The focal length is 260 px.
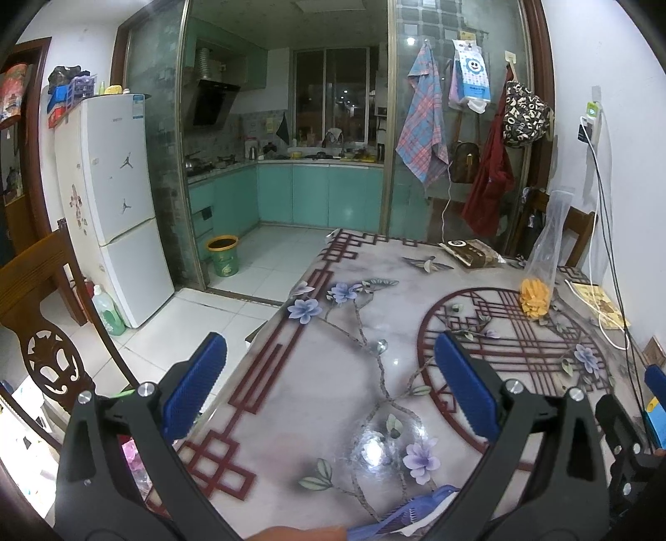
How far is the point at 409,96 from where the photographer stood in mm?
898

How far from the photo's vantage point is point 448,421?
0.795 ft

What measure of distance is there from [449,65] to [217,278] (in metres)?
2.05

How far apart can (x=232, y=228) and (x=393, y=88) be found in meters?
1.97

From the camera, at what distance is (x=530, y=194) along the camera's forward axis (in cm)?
86.7

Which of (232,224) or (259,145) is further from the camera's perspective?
(259,145)

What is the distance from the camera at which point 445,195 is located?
107.4 centimetres

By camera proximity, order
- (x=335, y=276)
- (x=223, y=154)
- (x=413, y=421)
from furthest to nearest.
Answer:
(x=223, y=154)
(x=335, y=276)
(x=413, y=421)

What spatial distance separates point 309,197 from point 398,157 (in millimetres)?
1737

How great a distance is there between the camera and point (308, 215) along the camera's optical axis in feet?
9.15

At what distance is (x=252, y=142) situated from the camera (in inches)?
113.79

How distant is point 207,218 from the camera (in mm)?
1962

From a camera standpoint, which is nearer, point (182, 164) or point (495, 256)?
point (495, 256)

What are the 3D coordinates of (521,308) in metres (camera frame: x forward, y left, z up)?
(0.430, -0.404, -0.101)

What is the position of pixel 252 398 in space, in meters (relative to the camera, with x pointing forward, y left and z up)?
(0.275, 0.097, -0.170)

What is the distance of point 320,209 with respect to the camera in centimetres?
272.2

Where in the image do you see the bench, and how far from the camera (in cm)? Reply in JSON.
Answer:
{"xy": [333, 374], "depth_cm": 31.7}

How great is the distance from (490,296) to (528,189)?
2.590 ft
